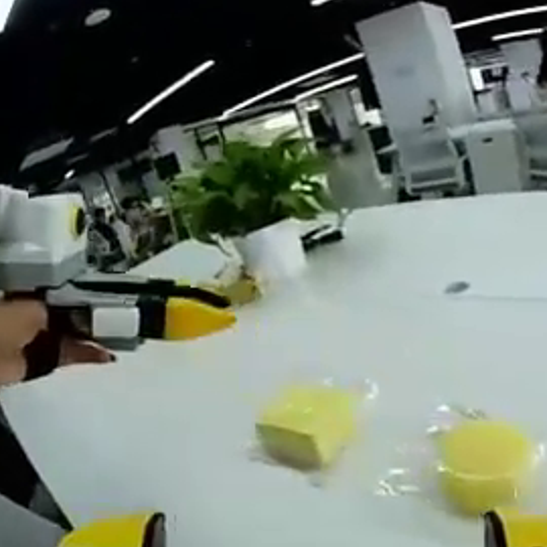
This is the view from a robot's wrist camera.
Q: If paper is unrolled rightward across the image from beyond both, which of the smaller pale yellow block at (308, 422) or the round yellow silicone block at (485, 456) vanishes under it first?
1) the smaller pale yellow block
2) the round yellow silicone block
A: 1)
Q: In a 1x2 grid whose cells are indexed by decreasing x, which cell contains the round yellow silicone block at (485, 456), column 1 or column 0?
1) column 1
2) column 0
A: 2)
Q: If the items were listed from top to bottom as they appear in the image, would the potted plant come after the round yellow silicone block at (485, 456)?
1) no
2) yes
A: 1)
